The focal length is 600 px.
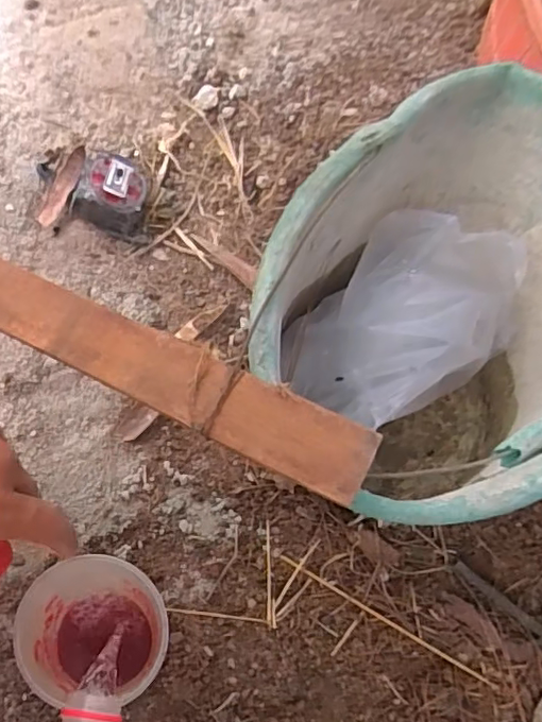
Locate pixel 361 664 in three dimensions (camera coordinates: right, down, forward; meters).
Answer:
(0.074, 0.251, 0.473)

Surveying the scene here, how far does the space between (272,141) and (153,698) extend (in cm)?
57.0

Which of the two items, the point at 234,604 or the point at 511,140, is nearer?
the point at 234,604

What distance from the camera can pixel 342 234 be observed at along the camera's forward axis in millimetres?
500

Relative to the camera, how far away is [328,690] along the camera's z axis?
1.491 ft

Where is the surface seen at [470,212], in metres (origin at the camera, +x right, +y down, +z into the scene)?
(0.154, -0.109, 0.554)

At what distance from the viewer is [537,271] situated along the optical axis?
0.540m

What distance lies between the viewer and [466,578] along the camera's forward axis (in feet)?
1.699

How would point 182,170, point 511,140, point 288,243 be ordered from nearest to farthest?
point 288,243, point 511,140, point 182,170

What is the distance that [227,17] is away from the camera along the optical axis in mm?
771

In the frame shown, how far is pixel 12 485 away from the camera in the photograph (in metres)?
0.261

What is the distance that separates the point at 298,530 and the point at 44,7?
2.056ft

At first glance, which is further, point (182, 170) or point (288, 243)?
point (182, 170)

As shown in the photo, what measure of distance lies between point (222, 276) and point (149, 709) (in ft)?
1.323

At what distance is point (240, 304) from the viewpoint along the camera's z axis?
60.3 centimetres

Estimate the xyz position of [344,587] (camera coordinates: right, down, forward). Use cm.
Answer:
(6.0, 19.2, 49.1)

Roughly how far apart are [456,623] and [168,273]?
0.414 metres

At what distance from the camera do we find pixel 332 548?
0.501m

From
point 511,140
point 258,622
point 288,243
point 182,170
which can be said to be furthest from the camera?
point 182,170

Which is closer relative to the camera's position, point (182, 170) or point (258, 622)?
point (258, 622)

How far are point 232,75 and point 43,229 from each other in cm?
27.8

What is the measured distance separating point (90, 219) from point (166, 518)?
1.019 feet

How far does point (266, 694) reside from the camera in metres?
0.429
